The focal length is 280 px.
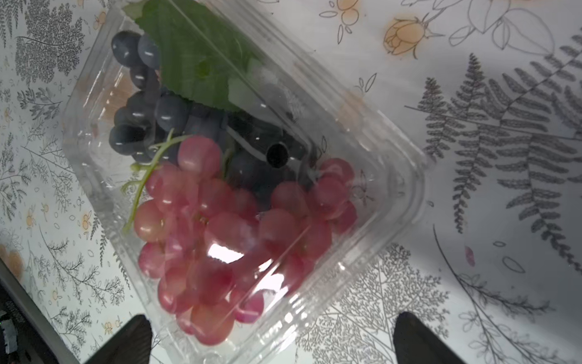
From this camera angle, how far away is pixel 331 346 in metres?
0.17

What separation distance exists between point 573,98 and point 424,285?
3.85 inches

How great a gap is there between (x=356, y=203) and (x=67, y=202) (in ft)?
0.98

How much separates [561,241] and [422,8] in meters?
0.12

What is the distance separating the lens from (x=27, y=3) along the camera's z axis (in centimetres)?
31.4

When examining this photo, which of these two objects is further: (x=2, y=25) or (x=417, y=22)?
(x=2, y=25)

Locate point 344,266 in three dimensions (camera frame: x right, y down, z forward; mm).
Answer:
(30, 44, 163)

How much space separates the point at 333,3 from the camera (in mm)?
163

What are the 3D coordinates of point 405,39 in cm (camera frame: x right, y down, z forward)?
(5.9, -6.9, 14.8)

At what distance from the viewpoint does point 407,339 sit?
0.291ft

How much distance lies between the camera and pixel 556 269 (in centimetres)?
12.8

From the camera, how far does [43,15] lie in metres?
0.30

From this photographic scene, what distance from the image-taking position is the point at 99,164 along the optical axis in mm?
255

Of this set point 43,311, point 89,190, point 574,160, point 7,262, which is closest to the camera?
point 574,160

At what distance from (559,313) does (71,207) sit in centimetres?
37.3

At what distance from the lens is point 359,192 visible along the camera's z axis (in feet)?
0.52

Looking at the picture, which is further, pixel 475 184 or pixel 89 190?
pixel 89 190
